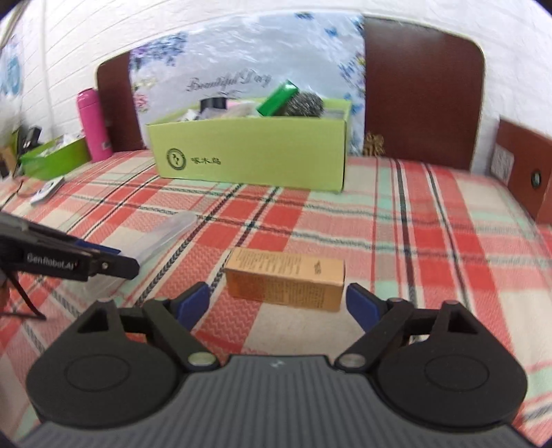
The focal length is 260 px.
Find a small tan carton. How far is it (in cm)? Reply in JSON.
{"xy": [286, 281], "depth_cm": 16.1}
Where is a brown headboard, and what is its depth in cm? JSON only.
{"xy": [420, 86], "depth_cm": 31.8}
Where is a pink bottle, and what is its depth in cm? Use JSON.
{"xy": [92, 124], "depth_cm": 48.4}
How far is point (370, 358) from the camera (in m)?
0.057
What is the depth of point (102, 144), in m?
0.527
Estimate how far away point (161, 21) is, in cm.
38.0
